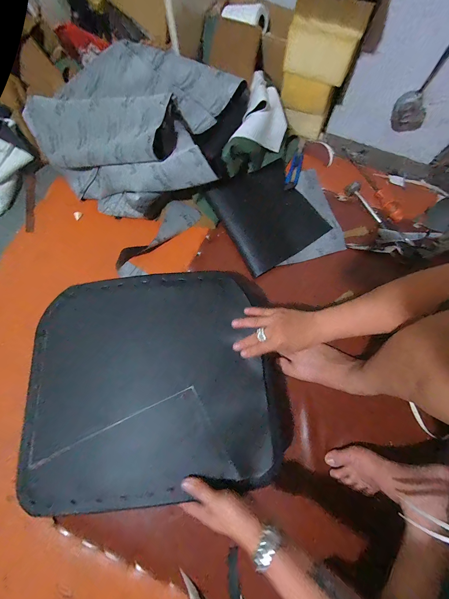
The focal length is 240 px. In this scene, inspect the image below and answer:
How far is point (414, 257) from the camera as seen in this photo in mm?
601

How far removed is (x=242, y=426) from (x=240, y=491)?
97 millimetres

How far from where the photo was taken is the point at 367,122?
667mm

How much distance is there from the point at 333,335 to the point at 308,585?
32.9cm

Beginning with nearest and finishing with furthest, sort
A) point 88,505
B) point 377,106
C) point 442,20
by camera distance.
point 88,505 < point 442,20 < point 377,106

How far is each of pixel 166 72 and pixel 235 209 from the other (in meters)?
0.37

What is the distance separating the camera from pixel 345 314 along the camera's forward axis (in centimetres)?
41.2

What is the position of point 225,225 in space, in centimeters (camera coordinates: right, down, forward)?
(0.3, -20.2, 65.0)

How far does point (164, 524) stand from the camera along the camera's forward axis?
51.0 centimetres

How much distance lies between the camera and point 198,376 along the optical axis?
47.5 cm

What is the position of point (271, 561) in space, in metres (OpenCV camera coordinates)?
(0.062, 0.347, 0.317)

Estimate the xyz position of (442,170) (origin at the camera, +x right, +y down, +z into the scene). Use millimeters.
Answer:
(613, -363, 671)

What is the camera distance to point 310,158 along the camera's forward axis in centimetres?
67.8

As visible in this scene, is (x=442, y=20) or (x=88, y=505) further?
(x=442, y=20)

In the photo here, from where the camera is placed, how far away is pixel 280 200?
667 millimetres

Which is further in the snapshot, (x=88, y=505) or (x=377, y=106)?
(x=377, y=106)

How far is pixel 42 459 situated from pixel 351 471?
23.72 inches

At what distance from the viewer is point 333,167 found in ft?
2.25

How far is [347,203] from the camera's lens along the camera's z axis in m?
0.66

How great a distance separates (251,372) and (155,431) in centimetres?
21.1

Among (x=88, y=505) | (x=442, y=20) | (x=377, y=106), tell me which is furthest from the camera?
(x=377, y=106)

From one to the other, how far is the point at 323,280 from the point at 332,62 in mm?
494

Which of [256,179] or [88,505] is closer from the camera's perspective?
[88,505]
